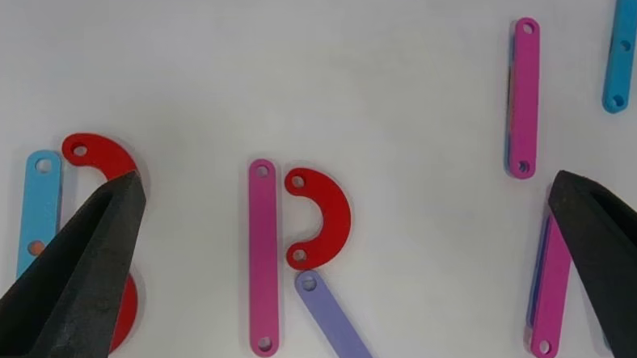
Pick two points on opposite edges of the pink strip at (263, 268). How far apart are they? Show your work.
True size ≈ 13.0 cm
Edges: (263, 159), (264, 356)
Size in the image = √((264 − 263)² + (356 − 159)²) = 197 px
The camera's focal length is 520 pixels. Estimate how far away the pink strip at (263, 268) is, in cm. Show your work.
Depth = focal length × true size / size in the image = 520 × 13.0 / 197 = 34.3 cm
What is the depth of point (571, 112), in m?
0.411
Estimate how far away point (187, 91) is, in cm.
35.8
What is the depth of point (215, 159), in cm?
35.3
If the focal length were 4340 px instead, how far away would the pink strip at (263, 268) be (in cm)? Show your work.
Depth = focal length × true size / size in the image = 4340 × 13.0 / 197 = 286.4 cm
